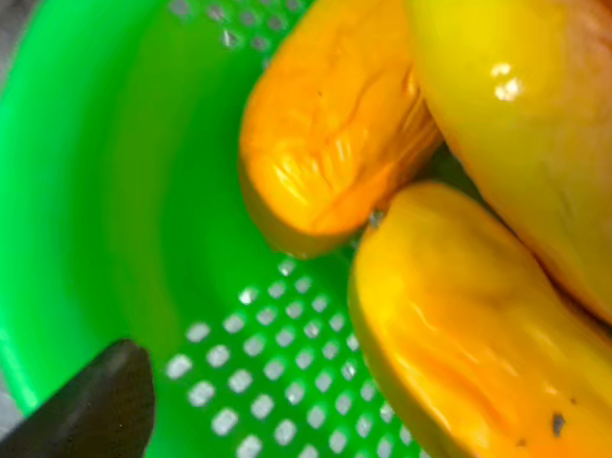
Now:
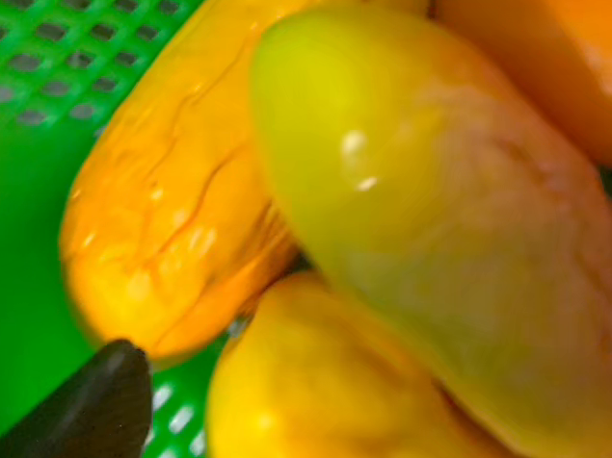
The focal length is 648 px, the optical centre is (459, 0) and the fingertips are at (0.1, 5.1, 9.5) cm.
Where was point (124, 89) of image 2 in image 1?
[287, 26]
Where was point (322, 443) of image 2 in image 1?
[452, 296]
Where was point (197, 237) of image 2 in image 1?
[353, 134]
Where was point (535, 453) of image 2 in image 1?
out of view
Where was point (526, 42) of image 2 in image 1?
out of view
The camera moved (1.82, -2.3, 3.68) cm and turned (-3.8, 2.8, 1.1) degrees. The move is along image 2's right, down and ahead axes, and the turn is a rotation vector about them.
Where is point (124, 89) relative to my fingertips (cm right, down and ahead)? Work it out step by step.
Match in image 1: (287, 26)
Lens distortion: small
With the camera's turn undone = (287, 26) rotated by (3.8, -2.8, -1.1) degrees = (253, -13)
Shift in x = 253 − 124 = 129 px
Pixels from centre = 253 − 459 = -206 px
Depth = (focal length × move right − pixels from centre × move ahead) / shift = (648 × 1.82 − (-206) × 3.68) / 129 = (1179.36 − (-758.08)) / 129 = 1937.44 / 129 = 15.0 cm
Right of the camera ≈ -7.7 cm
Down from the camera ≈ 1.9 cm
Offset = (right, down, depth) − fingertips = (-7.7, 1.9, 15.0) − (0.1, 5.1, 9.5) = (-7.8, -3.2, 5.5) cm
Is that point where the fingertips would close? no
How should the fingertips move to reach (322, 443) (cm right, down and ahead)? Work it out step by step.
Match in image 1: (452, 296)
Lens distortion: small
With the camera's turn undone = (452, 296) rotated by (3.8, -2.8, -1.1) degrees = (426, 246)
Shift in y = 246 − 443 = -197 px
Pixels from centre = 246 − 0 = 246 px
Depth = (focal length × move down − pixels from centre × move ahead) / shift = (648 × (-2.3) − 246 × 3.68) / (-197) = (-1490.4 − 905.28) / (-197) = -2395.68 / (-197) = 12.2 cm
Right of the camera ≈ -2.6 cm
Down from the camera ≈ 7.8 cm
Offset = (right, down, depth) − fingertips = (-2.6, 7.8, 12.2) − (0.1, 5.1, 9.5) = (-2.7, 2.7, 2.7) cm
Is that point where the fingertips would close? no
